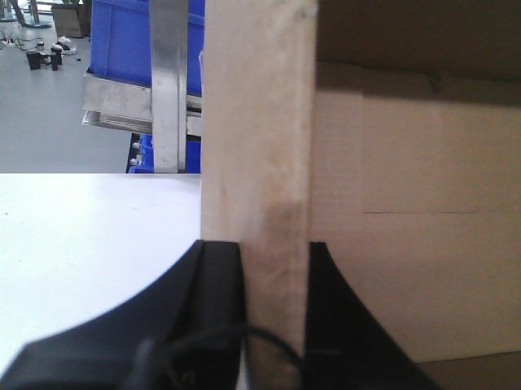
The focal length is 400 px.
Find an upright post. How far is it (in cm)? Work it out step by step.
Location: (169, 81)
Opposite edges: (151, 86), (186, 86)
Size in the image = 186 − 151 = 35 px
Physical size ≈ 6.5 cm
Distance = focal length × physical size ÷ size in the image = 400 × 6.5 ÷ 35 = 74.3 cm
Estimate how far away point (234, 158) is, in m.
0.134
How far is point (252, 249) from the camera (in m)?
0.096
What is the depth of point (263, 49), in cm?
9.9
